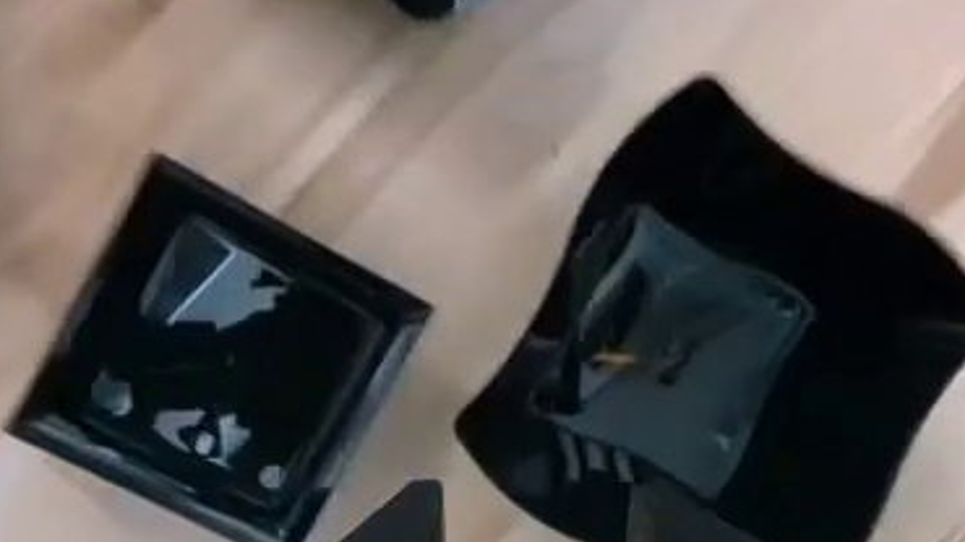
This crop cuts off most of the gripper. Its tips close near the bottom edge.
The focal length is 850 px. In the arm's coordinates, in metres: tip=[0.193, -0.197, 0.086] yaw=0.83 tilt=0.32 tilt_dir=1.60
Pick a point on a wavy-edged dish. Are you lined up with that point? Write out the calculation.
Wavy-edged dish: at (742, 373)
Spot straight below the gripper: (426, 413)
Gap right in the picture ≈ 0.063 m
Gap up in the picture ≈ 0.011 m
Picture right, in the arm's axes = (cos(yaw), sin(yaw)) = (cos(0.83), sin(0.83)) = (0.675, 0.738)
Picture up, in the arm's axes = (-sin(yaw), cos(yaw)) = (-0.738, 0.675)
Move = gap right × picture right + gap up × picture up = 0.063 × (0.675, 0.738) + 0.011 × (-0.738, 0.675) = (0.034, 0.054) m
Goal = tip + move = (0.193, -0.197) + (0.034, 0.054) = (0.227, -0.143) m
Distance to move = √(0.034² + 0.054²) = 0.064 m
Lined up (within 0.02 m)? 0.064 ≥ 0.02, so no
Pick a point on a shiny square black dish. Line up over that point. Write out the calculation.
Shiny square black dish: at (220, 386)
Spot straight below the gripper: (426, 413)
Gap right in the picture ≈ -0.046 m
Gap up in the picture ≈ 0.008 m
Picture right, in the arm's axes = (cos(yaw), sin(yaw)) = (cos(0.83), sin(0.83)) = (0.675, 0.738)
Picture up, in the arm's axes = (-sin(yaw), cos(yaw)) = (-0.738, 0.675)
Move = gap right × picture right + gap up × picture up = -0.046 × (0.675, 0.738) + 0.008 × (-0.738, 0.675) = (-0.037, -0.029) m
Goal = tip + move = (0.193, -0.197) + (-0.037, -0.029) = (0.156, -0.226) m
Distance to move = √((-0.037)² + (-0.029)²) = 0.047 m
Already lined up (within 0.02 m)? 0.047 ≥ 0.02, so no
